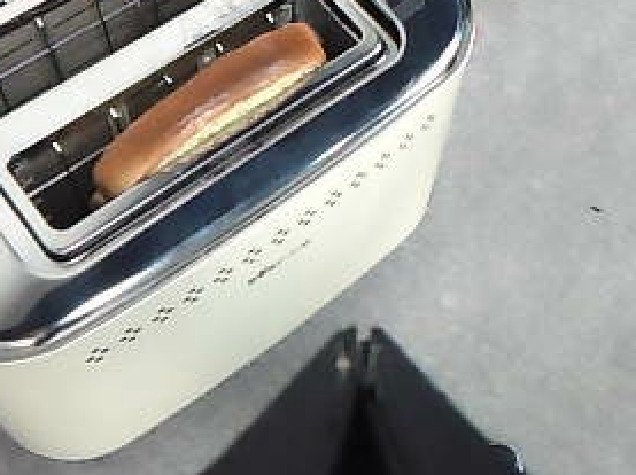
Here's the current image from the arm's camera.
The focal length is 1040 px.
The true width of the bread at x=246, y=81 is 25 millimeters.
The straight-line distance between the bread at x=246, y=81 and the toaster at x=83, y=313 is 102 millimeters.
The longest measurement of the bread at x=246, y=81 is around 99 millimeters.
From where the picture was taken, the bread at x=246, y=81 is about 387 millimeters away.
